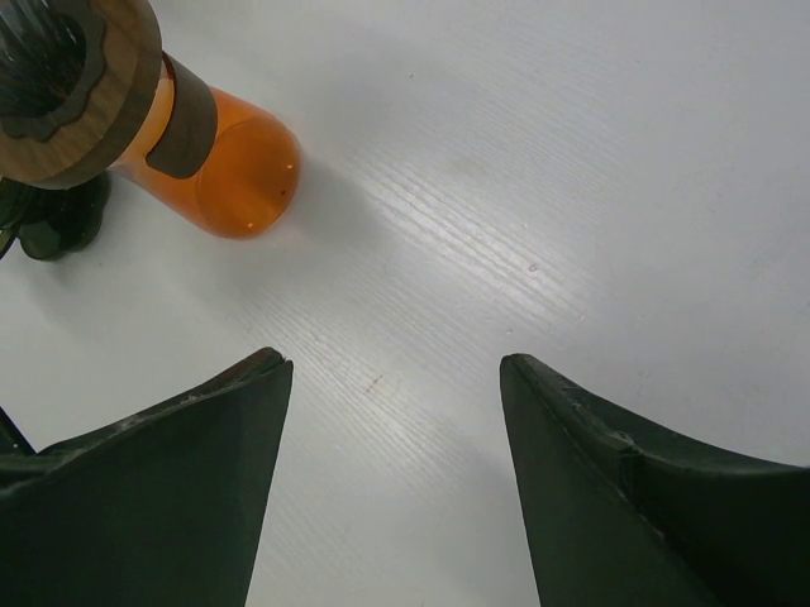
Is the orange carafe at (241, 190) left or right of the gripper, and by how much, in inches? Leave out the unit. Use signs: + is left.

+3.6

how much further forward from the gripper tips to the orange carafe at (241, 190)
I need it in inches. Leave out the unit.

6.1

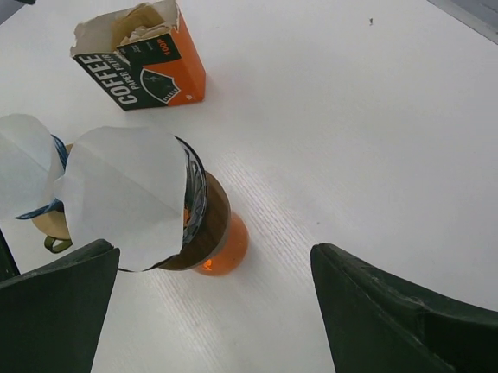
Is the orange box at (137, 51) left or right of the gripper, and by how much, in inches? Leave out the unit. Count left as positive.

+3.8

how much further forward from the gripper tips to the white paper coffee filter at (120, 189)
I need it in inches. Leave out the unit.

3.0

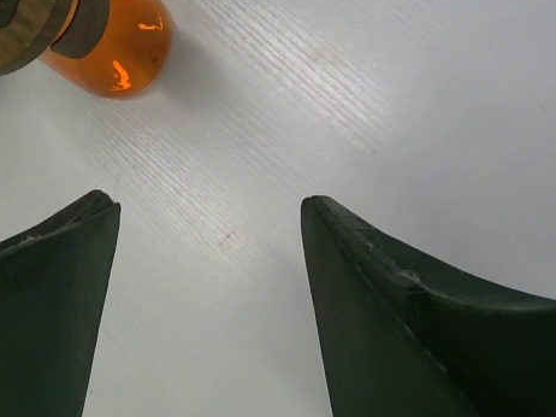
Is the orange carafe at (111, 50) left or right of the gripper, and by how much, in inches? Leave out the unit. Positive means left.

+2.5

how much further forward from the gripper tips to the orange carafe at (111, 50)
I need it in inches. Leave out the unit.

6.0

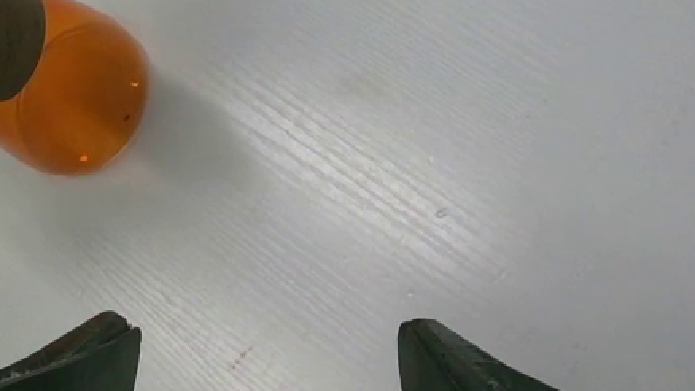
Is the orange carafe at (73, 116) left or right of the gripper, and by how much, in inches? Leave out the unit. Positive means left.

+3.6

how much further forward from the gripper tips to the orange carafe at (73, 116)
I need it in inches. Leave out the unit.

6.0

